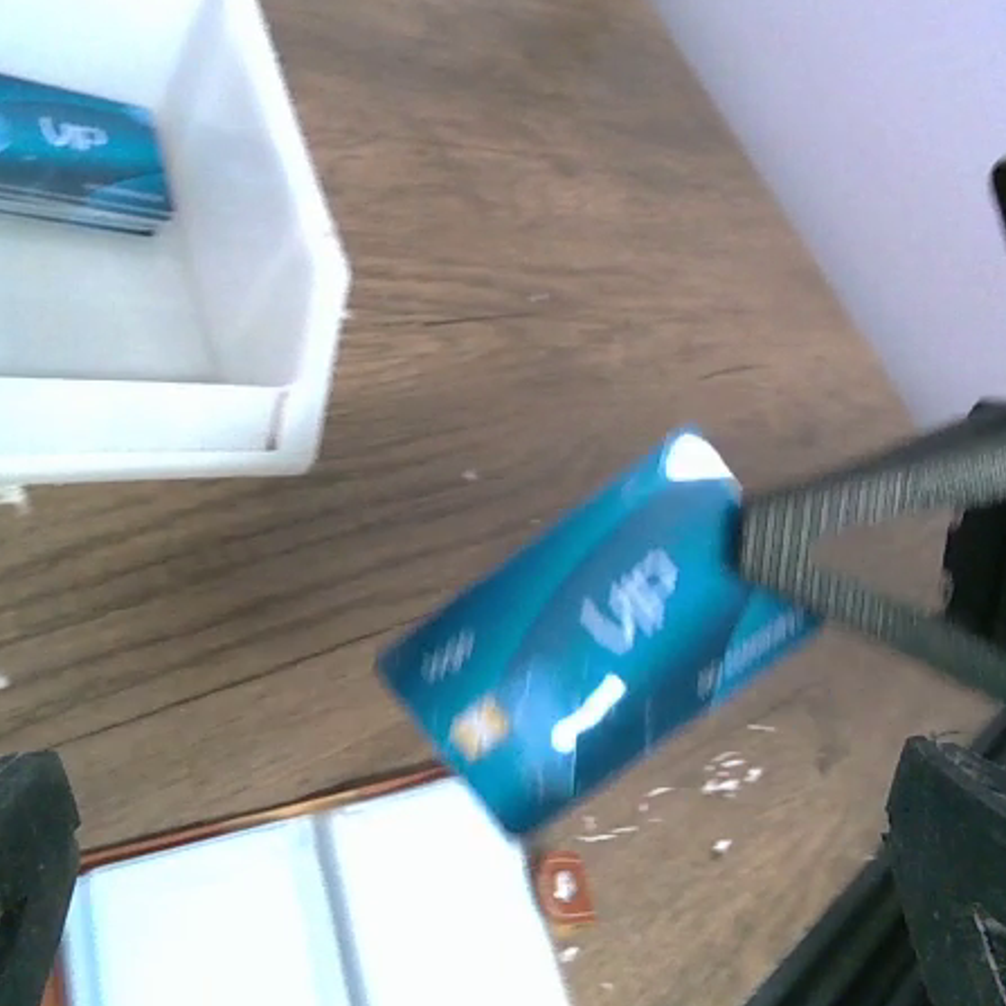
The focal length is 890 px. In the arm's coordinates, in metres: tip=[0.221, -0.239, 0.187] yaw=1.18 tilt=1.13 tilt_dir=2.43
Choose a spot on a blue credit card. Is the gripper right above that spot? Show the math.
Blue credit card: at (620, 629)
Going straight down, the gripper lands at: (98, 954)
Gap right in the image ≈ 0.063 m
Gap up in the image ≈ 0.053 m
Image right, in the arm's axes = (cos(yaw), sin(yaw)) = (cos(1.18), sin(1.18)) = (0.381, 0.925)
Image up, in the arm's axes = (-sin(yaw), cos(yaw)) = (-0.925, 0.381)
Move = gap right · image right + gap up · image up = 0.063 · (0.381, 0.925) + 0.053 · (-0.925, 0.381) = (-0.025, 0.078) m
Target = tip + move = (0.221, -0.239) + (-0.025, 0.078) = (0.196, -0.161) m
Length of the move = √((-0.025)² + 0.078²) = 0.082 m
Lined up (within 0.02 m)? 0.082 ≥ 0.02, so no
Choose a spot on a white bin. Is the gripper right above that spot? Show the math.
White bin: at (50, 354)
Going straight down, the gripper lands at: (98, 954)
Gap right in the image ≈ -0.054 m
Gap up in the image ≈ 0.170 m
Image right, in the arm's axes = (cos(yaw), sin(yaw)) = (cos(1.18), sin(1.18)) = (0.381, 0.925)
Image up, in the arm's axes = (-sin(yaw), cos(yaw)) = (-0.925, 0.381)
Move = gap right · image right + gap up · image up = -0.054 · (0.381, 0.925) + 0.170 · (-0.925, 0.381) = (-0.178, 0.015) m
Target = tip + move = (0.221, -0.239) + (-0.178, 0.015) = (0.043, -0.224) m
Length of the move = √((-0.178)² + 0.015²) = 0.179 m
Lined up (within 0.02 m)? 0.179 ≥ 0.02, so no
